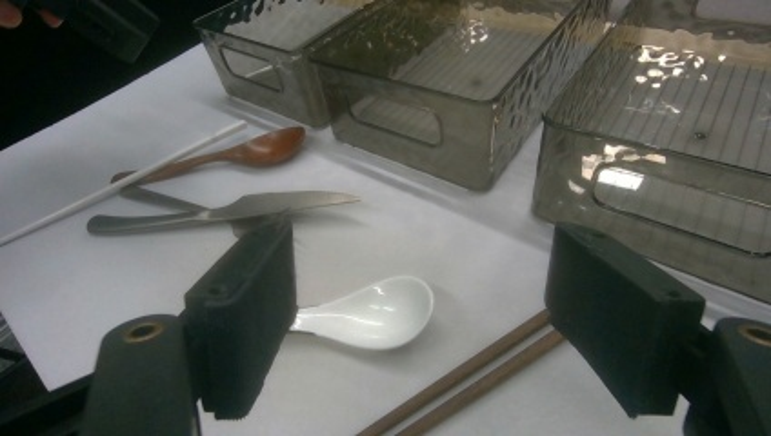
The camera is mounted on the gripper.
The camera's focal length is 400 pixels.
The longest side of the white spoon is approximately 6.7 cm.
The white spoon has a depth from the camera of 23.4 cm.
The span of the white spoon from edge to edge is 3.6 cm.
